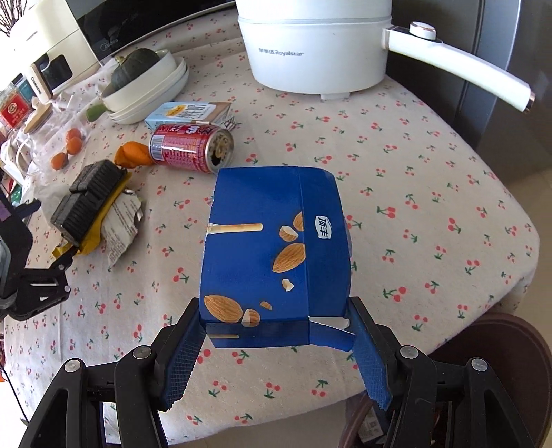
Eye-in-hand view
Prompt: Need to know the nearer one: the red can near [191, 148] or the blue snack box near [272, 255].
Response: The blue snack box.

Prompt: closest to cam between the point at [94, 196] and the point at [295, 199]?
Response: The point at [295, 199].

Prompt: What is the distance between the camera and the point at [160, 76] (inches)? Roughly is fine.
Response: 12 inches.

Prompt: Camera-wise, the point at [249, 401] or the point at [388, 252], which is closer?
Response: The point at [249, 401].

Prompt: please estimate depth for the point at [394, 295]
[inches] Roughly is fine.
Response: 6 inches.

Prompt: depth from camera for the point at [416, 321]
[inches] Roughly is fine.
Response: 5 inches.

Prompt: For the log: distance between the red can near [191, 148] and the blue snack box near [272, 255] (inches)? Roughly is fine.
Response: 6 inches.

